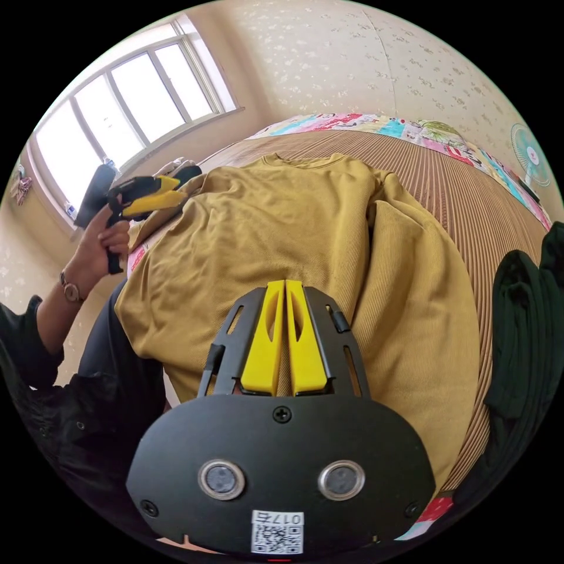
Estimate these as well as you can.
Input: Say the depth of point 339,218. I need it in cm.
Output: Estimated at 18.6 cm.
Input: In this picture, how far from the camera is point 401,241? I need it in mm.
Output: Approximately 131 mm.
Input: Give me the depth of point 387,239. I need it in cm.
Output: 13.5 cm from the camera.
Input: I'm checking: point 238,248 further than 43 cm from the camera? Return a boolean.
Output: False
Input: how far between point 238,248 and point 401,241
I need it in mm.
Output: 184 mm
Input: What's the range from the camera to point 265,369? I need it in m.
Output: Close to 0.065 m.
